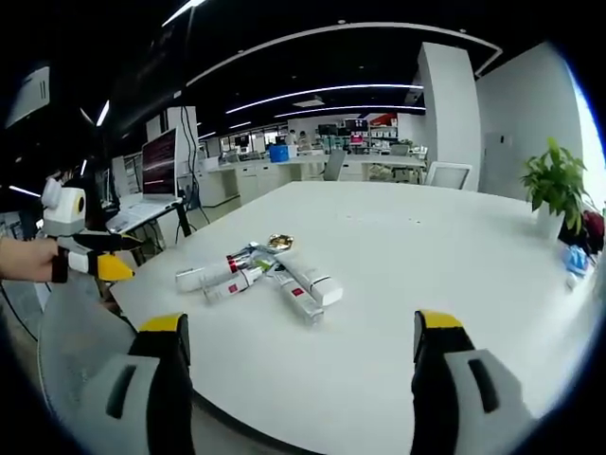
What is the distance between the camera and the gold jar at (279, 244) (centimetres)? It's 50.0 cm away.
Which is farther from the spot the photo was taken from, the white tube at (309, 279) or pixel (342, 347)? The white tube at (309, 279) is further.
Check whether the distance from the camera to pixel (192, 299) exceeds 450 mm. No
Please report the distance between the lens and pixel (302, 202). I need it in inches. 32.5 in or so.
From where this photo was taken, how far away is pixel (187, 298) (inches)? I'd say 12.9 in.
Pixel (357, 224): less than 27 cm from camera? No
